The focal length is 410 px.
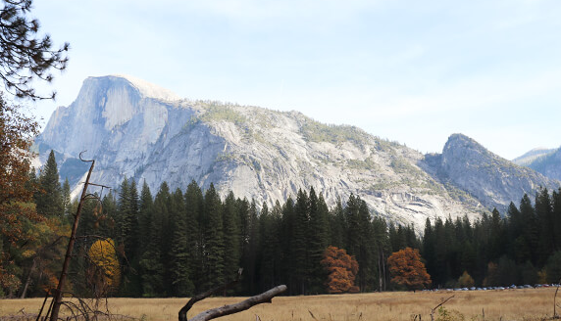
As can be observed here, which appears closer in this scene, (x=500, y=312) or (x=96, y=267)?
(x=96, y=267)

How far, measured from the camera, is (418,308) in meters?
28.8

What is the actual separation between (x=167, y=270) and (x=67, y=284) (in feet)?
62.3

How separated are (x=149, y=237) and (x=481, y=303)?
187 feet

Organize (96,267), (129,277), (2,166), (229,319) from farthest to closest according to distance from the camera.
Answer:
(129,277)
(229,319)
(2,166)
(96,267)

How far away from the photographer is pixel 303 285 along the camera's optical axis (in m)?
72.9

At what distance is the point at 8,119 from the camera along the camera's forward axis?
20.6 metres

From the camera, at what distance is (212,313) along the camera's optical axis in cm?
537

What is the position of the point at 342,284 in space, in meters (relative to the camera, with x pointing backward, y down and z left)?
(-69.67, 21.05, -10.55)

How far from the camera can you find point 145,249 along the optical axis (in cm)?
7271

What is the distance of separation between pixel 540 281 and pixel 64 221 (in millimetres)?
86014

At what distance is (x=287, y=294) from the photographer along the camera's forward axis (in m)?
76.5

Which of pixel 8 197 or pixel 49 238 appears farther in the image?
pixel 49 238

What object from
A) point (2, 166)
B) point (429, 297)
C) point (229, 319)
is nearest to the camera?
point (2, 166)

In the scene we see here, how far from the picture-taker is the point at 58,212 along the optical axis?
69.4 metres

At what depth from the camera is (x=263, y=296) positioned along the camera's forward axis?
5.31 meters

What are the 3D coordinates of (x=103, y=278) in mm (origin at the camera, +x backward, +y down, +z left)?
(-6281, 1825, 2732)

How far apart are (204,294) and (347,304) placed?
32066 millimetres

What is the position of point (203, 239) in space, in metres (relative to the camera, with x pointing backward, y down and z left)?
(-76.13, 14.71, 14.33)

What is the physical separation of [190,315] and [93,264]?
21374 millimetres

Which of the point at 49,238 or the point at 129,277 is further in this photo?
the point at 129,277

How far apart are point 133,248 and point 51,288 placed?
7853 centimetres

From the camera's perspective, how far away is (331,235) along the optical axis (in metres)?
79.5
